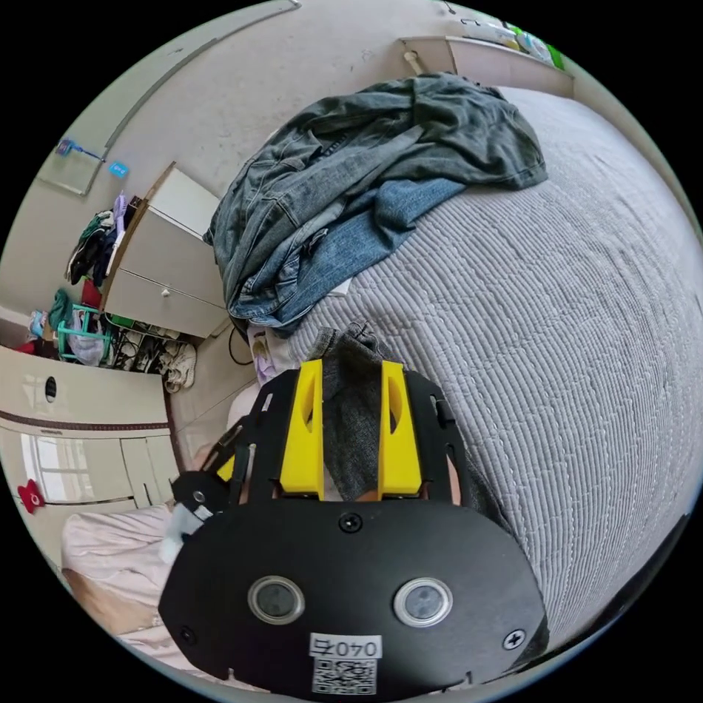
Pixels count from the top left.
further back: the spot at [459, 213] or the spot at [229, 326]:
spot at [229, 326]
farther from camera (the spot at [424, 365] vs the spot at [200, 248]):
spot at [200, 248]
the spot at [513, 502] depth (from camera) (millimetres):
147
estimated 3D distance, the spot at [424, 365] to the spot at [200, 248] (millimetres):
919
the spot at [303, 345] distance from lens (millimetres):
278
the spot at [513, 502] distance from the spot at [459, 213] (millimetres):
375
